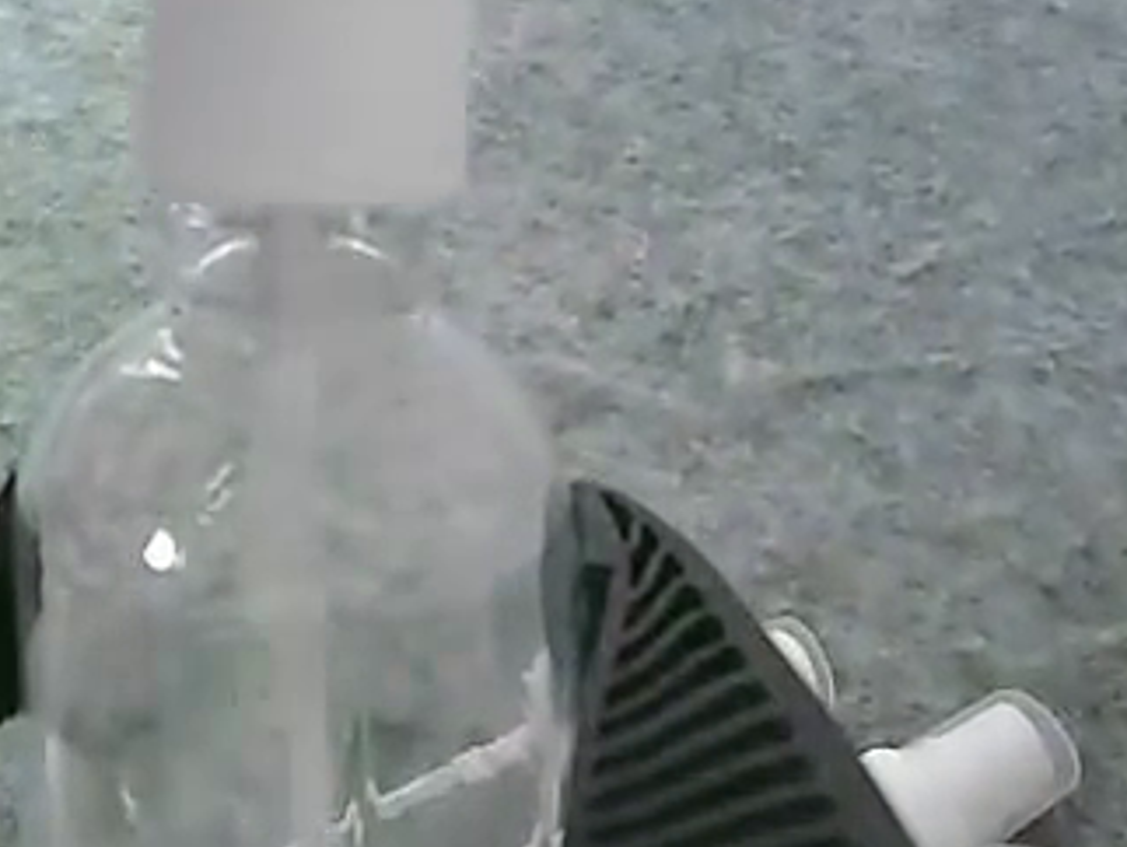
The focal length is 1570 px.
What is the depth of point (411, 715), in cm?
11.7
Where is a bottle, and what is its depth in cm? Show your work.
Location: (292, 824)
Edge pixels: (34, 628), (541, 624)
Apparent size = sqrt((541 - 34)^2 + (628 - 624)^2) = 507 px
Real size: about 3.7 cm
Distance = focal length * real size / apparent size = 1570 * 3.7 / 507 = 11.5 cm
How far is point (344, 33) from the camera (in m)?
0.095
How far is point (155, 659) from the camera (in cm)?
11.4
